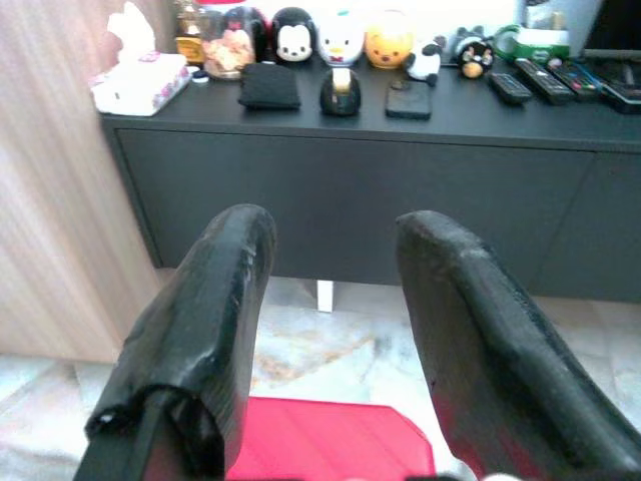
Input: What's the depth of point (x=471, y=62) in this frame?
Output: The camera is 32 in from point (x=471, y=62).
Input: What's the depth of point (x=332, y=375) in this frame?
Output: The camera is 38 in from point (x=332, y=375).
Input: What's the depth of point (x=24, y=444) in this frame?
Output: The camera is 33 in from point (x=24, y=444).
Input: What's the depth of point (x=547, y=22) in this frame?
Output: The camera is 34 in from point (x=547, y=22).
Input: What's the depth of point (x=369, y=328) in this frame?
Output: The camera is 42 in from point (x=369, y=328).
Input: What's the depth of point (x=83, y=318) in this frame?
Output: The camera is 30 in from point (x=83, y=318).
